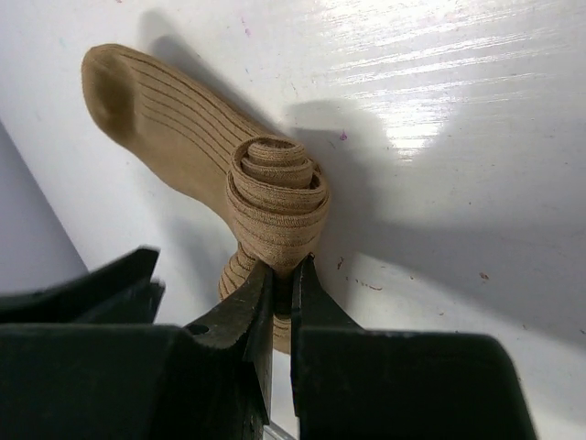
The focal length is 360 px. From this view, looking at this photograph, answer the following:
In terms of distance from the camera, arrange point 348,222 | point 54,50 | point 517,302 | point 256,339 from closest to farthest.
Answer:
1. point 256,339
2. point 517,302
3. point 348,222
4. point 54,50

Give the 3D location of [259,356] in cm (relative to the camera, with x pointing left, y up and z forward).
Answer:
(0.8, -2.8, 7.4)

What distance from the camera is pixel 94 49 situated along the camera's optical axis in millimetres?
166

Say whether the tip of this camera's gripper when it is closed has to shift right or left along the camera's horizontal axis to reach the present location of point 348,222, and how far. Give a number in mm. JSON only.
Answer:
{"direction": "right", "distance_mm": 25}

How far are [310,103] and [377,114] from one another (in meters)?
0.028

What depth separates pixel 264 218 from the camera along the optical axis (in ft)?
0.407

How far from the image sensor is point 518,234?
10.6cm

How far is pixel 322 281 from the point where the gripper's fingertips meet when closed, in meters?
0.041

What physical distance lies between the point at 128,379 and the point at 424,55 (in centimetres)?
10.3

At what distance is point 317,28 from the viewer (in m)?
0.118

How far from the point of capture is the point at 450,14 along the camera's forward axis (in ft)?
0.298

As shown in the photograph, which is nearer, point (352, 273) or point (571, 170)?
point (571, 170)

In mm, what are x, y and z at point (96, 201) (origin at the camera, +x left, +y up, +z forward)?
(226, 19, 396)

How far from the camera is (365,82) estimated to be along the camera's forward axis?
11.6cm

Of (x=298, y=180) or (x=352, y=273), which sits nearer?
(x=298, y=180)

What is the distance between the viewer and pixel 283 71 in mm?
136

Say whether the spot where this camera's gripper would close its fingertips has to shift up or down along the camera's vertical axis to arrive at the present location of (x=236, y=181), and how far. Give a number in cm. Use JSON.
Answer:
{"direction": "up", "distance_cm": 3.1}

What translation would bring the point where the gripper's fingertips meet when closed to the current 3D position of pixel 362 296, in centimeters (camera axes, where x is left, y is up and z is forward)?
(-3.4, -1.8, 2.0)

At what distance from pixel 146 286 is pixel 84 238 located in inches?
16.04

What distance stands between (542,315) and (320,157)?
9.4 centimetres

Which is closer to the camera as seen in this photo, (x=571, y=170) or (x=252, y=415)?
(x=252, y=415)

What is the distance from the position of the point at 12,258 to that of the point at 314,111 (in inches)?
27.13

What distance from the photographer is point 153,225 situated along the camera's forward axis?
1.023 ft

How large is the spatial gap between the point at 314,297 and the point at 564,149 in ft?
0.240

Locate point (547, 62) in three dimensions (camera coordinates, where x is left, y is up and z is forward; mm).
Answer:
(-57, 36, 83)

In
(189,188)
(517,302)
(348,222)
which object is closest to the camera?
(517,302)

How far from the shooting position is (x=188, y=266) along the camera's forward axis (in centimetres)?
30.1
